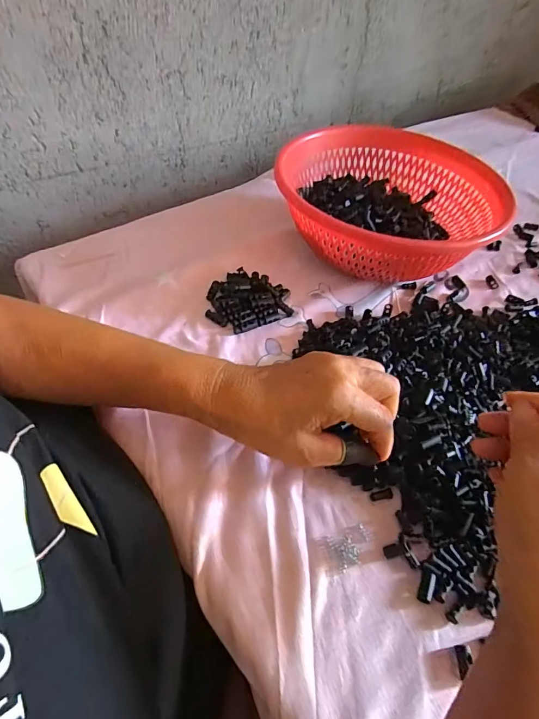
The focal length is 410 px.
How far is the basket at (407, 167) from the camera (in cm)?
48.8
